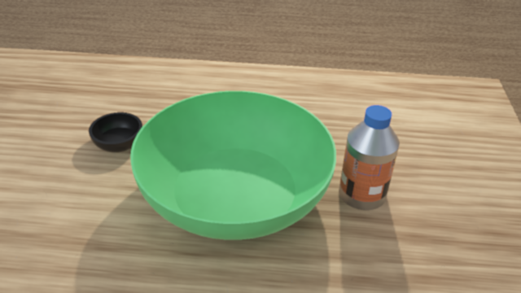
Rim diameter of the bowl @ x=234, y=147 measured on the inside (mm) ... 240
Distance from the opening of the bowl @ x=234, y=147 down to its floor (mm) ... 67
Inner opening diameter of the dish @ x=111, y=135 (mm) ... 65
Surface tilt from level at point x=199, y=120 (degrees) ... 59
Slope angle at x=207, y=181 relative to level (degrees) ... 0
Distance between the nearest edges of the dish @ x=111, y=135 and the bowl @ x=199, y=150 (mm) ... 47
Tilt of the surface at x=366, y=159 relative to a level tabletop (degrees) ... 90
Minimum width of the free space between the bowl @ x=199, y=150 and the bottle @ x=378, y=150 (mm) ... 12
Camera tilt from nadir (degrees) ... 50
